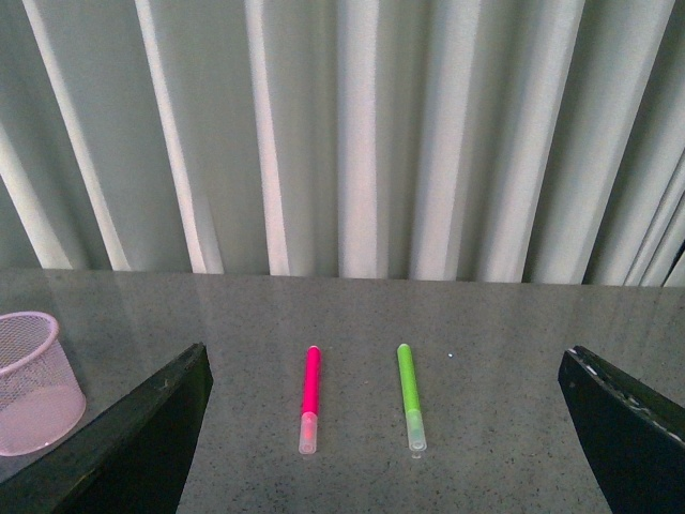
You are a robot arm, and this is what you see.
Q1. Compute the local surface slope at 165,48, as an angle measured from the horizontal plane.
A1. 87 degrees.

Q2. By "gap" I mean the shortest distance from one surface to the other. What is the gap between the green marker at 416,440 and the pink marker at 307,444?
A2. 8.5 centimetres.

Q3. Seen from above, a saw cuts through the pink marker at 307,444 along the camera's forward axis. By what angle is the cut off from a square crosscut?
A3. 89 degrees.

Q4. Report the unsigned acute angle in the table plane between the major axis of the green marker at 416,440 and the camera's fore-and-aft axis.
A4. 1 degree.

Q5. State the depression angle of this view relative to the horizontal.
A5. 27 degrees.

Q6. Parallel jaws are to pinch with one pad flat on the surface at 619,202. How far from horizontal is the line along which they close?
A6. 6 degrees.

